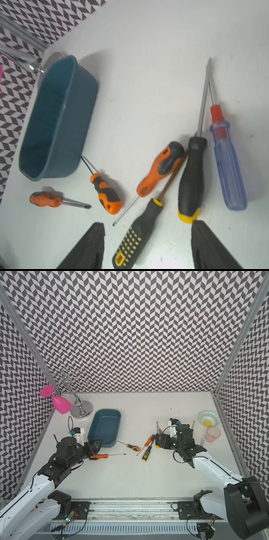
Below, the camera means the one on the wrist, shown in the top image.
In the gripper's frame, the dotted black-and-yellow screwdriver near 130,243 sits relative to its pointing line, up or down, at 4 inches down.
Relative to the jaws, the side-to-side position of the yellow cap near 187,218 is 2 inches to the right.
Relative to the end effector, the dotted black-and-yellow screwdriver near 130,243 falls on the left.
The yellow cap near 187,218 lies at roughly 6 inches from the camera.
